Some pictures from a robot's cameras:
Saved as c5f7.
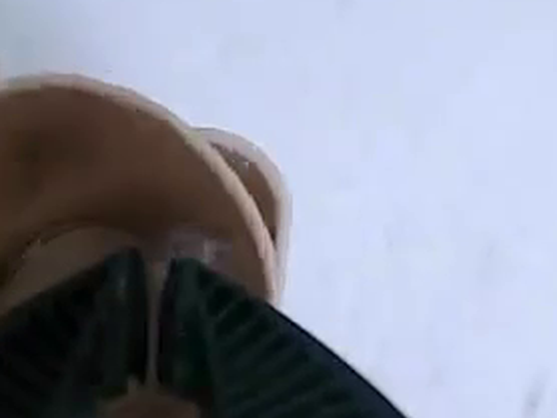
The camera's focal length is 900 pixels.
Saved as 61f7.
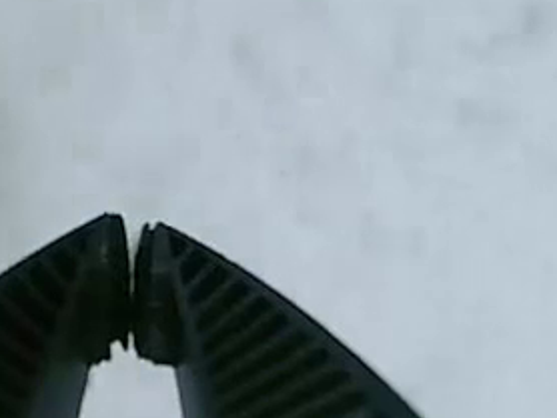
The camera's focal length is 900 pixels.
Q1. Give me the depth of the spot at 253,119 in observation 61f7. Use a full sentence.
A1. Relative to the camera, the spot at 253,119 in observation 61f7 sits at a depth of 19.7 centimetres.

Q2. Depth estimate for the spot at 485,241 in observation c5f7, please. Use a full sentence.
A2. The range from the camera to the spot at 485,241 in observation c5f7 is 34.4 centimetres.

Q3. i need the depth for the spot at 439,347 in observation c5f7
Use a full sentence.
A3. The spot at 439,347 in observation c5f7 lies at roughly 33.6 centimetres from the camera.

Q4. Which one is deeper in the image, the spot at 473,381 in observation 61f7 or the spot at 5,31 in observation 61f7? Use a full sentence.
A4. As for the spot at 5,31 in observation 61f7 and the spot at 473,381 in observation 61f7, the farther away is the spot at 473,381 in observation 61f7.

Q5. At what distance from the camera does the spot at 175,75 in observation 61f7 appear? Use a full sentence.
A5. The estimated depth of the spot at 175,75 in observation 61f7 from the camera is 19.1 centimetres.

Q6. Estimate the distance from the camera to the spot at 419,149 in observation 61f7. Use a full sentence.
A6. The camera sees the spot at 419,149 in observation 61f7 at a depth of 21.0 centimetres.

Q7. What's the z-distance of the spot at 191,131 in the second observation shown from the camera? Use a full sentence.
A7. Judging by eye, the spot at 191,131 in the second observation shown is 19.3 centimetres from the camera.

